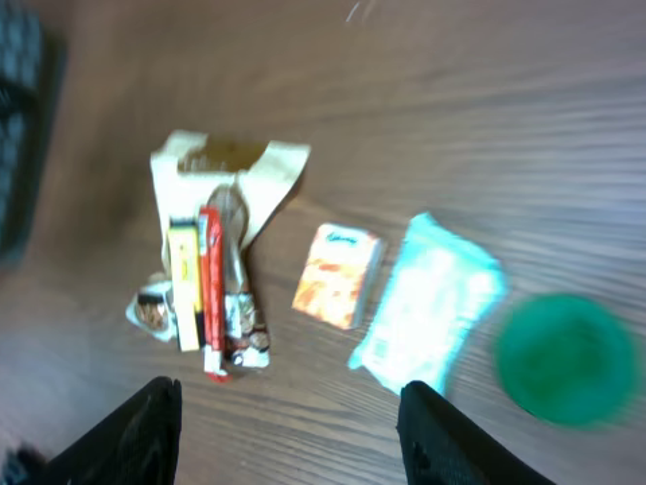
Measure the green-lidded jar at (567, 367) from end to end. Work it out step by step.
Physical size: about 6.4 cm
Opposite edges: (567, 294), (567, 425)
Size in pixels = 425 - 294 = 131 px
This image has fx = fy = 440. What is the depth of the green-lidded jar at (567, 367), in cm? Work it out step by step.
Depth = focal length * physical size / size in pixels = 440 * 6.4 / 131 = 21.5 cm
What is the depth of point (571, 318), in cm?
21.7
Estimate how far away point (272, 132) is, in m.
0.422
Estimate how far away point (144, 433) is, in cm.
7.4
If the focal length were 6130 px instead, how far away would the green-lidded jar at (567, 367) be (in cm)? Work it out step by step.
Depth = focal length * physical size / size in pixels = 6130 * 6.4 / 131 = 299.5 cm
